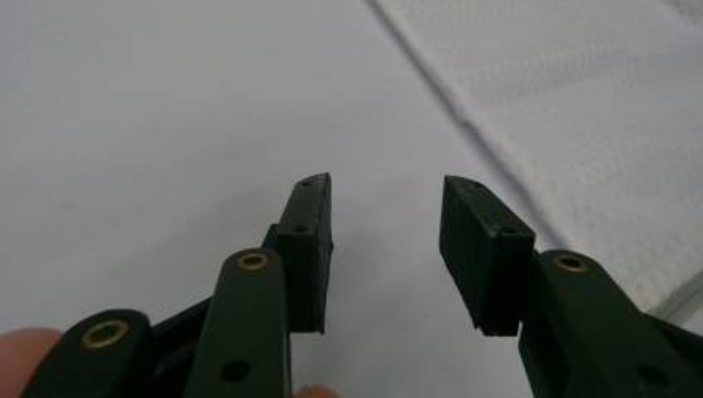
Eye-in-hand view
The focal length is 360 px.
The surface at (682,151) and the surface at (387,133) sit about 17 centimetres from each other.
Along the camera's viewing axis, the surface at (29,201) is 12 centimetres out.
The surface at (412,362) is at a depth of 12 centimetres.
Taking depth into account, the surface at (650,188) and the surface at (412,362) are 15 centimetres apart.
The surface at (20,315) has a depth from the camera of 10 centimetres.
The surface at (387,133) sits 16 centimetres from the camera.
